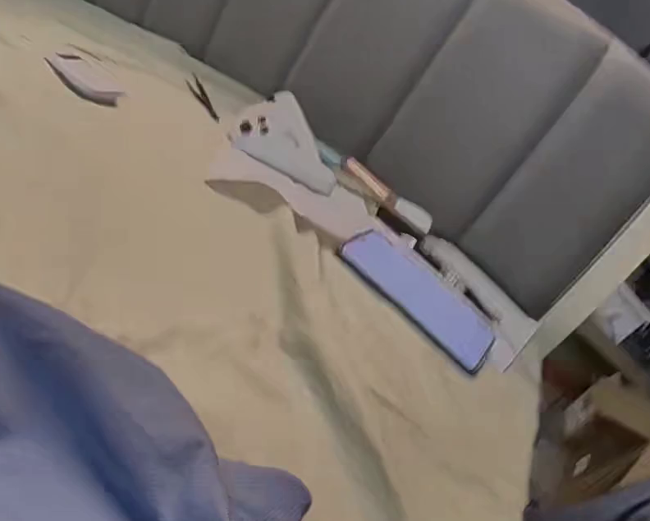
[request] which one closer to camera, the spot at (109, 87) or the spot at (477, 94)?
[reply] The spot at (109, 87)
[request] does the spot at (527, 274) sit further than 800 millimeters away from the lens
Write 1 for yes and 0 for no.
[reply] 0
[request] What's the depth to the spot at (560, 48)? No need to be exact.
[reply] 494 millimeters
[request] How far is the spot at (533, 16) from me, looking through this camera? No need to be exact.
[reply] 498 millimeters
